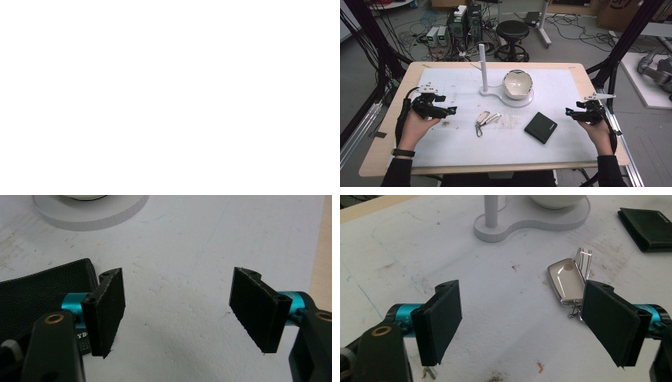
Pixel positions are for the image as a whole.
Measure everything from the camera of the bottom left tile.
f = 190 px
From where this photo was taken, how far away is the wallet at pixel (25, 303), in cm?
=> Roughly 16.8 cm from the viewpoint.
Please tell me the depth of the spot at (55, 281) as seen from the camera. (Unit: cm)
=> Around 18.1 cm.
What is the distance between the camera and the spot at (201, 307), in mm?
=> The spot at (201, 307) sits about 185 mm away.
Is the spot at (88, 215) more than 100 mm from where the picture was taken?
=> yes
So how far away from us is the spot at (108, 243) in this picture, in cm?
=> I'd say 22.8 cm.
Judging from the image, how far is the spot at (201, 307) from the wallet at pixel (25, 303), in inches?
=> ~6.6 in
